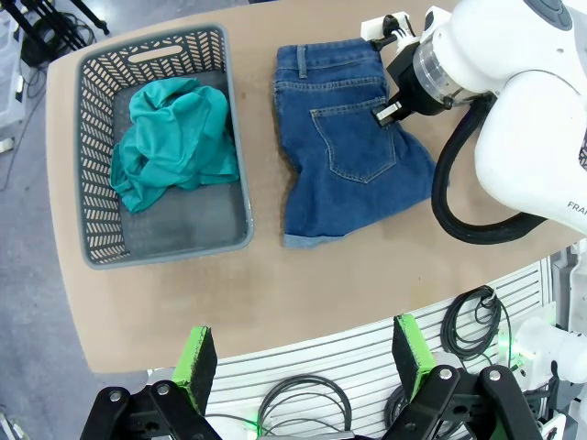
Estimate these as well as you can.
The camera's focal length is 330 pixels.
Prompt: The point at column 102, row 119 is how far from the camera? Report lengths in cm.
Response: 43.3

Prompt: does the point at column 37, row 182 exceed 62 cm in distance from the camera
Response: yes

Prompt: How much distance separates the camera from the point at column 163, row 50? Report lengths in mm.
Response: 494

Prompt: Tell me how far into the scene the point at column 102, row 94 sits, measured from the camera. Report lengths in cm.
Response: 43.4

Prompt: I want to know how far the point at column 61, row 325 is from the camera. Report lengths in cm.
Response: 124.8

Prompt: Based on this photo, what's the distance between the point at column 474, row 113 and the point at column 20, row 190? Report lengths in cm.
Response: 180.4

